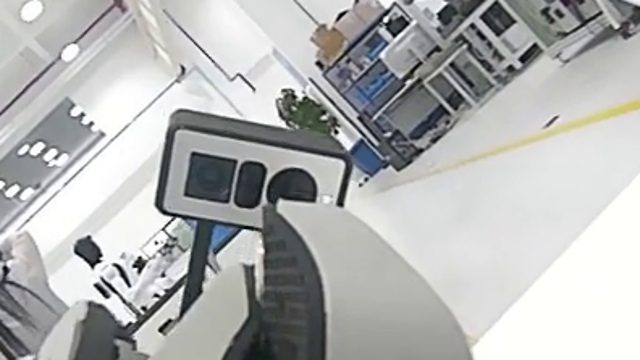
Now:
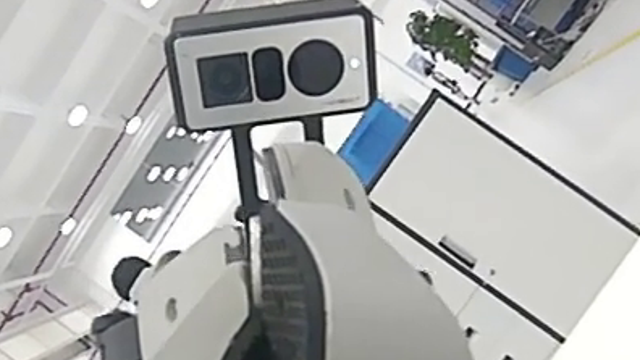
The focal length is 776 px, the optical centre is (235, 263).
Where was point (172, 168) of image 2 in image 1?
[16, 186]
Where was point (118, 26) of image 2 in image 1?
out of view
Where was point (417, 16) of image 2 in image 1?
[288, 94]
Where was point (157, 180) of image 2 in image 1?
out of view
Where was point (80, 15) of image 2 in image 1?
out of view
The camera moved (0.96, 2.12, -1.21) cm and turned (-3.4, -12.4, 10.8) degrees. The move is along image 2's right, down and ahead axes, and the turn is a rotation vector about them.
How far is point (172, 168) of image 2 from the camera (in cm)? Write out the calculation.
Same point in image 1: (16, 186)
Lens distortion: small
Without the rotation = (16, 186) rotated by (3.4, 12.4, -10.8) degrees = (173, 169)
Disparity in x = 173 − 172 = 1 px, too small to triangulate
Depth ≈ 702.7 cm
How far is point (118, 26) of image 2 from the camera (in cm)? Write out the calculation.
Same point in image 1: out of view, so can't triangulate
Depth ≈ 648.7 cm
